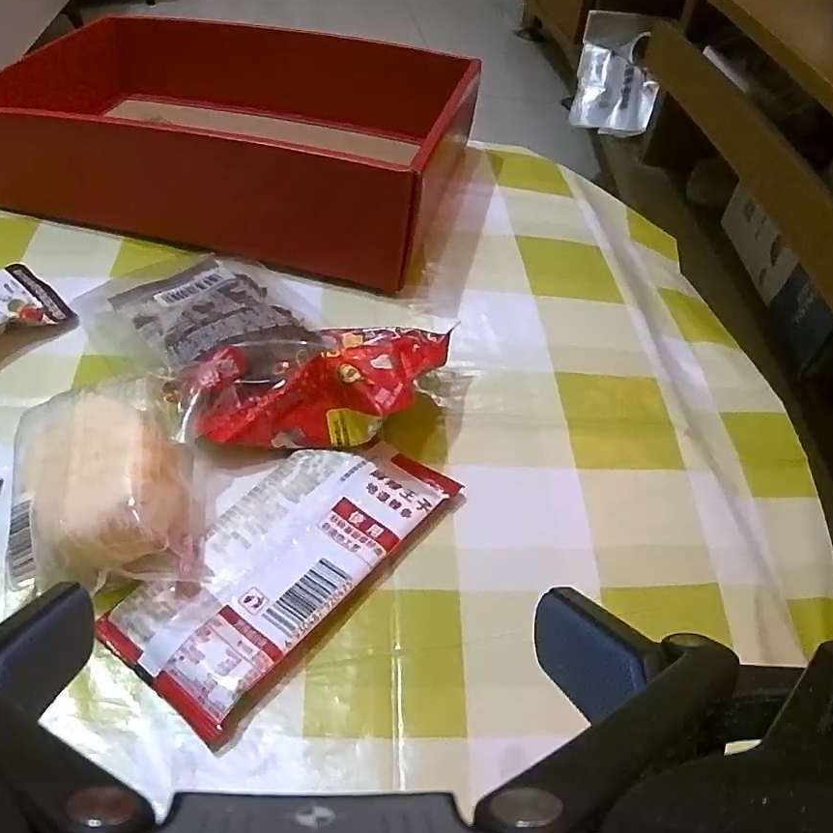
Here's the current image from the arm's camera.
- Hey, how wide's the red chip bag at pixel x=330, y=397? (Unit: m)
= 0.037
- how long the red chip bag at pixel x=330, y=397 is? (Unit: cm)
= 8.6
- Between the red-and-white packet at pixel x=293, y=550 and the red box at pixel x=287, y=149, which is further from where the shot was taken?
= red box
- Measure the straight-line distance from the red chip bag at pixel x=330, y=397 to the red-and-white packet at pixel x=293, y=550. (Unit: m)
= 0.062
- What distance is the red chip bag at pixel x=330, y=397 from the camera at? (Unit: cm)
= 27.9
